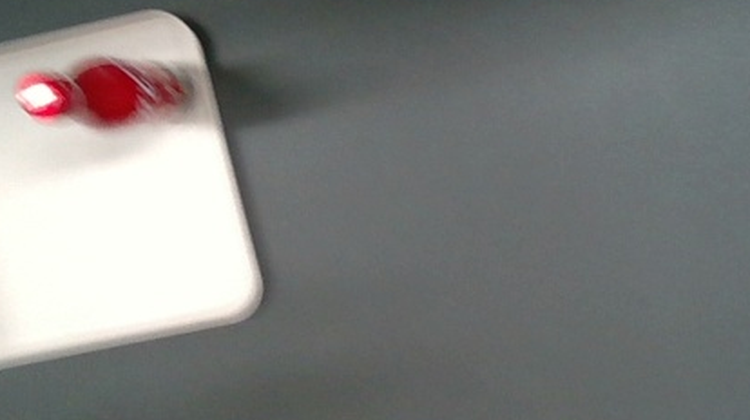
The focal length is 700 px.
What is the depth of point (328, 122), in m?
0.581
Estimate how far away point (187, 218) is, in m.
0.594
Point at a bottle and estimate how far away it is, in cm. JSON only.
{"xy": [107, 91], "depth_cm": 45.6}
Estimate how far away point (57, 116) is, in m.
0.431
